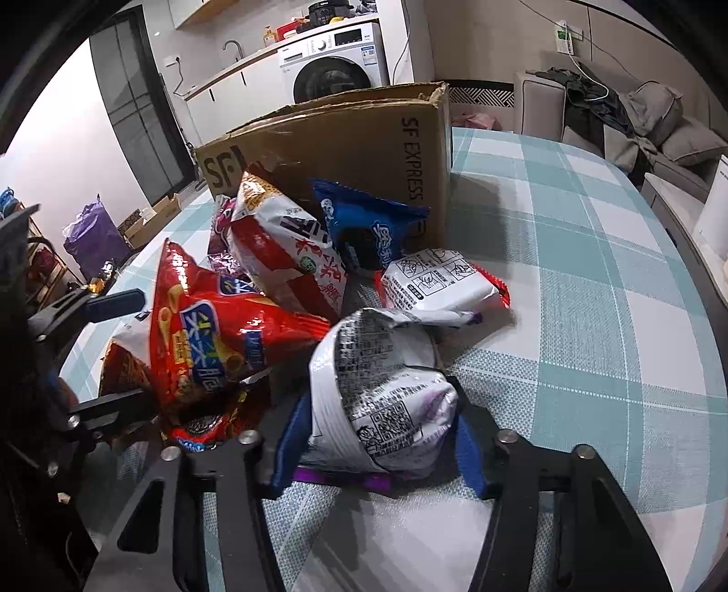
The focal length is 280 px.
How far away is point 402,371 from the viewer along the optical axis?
115 millimetres

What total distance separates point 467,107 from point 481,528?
2.487 meters

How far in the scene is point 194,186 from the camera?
7.658ft

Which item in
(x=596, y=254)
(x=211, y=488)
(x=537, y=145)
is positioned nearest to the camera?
(x=211, y=488)

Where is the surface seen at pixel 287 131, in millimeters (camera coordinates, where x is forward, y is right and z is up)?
(159, -63, 129)

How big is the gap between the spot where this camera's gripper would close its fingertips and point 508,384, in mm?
75

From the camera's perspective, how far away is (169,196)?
7.077 ft

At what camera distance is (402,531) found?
0.106 metres

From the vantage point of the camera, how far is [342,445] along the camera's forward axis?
0.315ft

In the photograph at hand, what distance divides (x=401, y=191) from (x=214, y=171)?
178 millimetres

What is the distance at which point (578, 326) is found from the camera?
0.157 metres

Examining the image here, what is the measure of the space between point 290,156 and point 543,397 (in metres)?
0.233

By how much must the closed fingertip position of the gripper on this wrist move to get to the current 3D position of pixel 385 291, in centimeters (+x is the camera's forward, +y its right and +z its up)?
(4.6, 0.4, 5.2)

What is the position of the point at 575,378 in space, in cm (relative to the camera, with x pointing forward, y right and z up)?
(13.7, 12.1, -3.8)

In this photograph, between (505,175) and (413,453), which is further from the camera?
(505,175)

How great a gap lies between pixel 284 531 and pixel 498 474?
0.118m

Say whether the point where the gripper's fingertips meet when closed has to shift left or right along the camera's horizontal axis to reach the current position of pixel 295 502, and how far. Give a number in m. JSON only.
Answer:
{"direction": "left", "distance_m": 0.044}

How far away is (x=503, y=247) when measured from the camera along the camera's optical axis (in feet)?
0.699

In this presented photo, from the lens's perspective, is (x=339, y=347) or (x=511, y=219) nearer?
(x=339, y=347)

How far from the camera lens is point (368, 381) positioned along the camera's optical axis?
107 millimetres

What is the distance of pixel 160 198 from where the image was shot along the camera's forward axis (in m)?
2.061

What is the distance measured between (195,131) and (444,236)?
3.340m

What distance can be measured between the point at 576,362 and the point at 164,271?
0.248 meters

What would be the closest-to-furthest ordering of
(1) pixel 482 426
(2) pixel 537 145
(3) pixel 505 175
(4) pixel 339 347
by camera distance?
(1) pixel 482 426 < (4) pixel 339 347 < (3) pixel 505 175 < (2) pixel 537 145

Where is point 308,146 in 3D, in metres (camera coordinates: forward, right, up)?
(0.166, -0.048, 0.118)

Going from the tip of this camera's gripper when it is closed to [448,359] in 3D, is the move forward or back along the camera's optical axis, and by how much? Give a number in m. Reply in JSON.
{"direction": "forward", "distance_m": 0.032}

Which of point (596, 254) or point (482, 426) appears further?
point (596, 254)
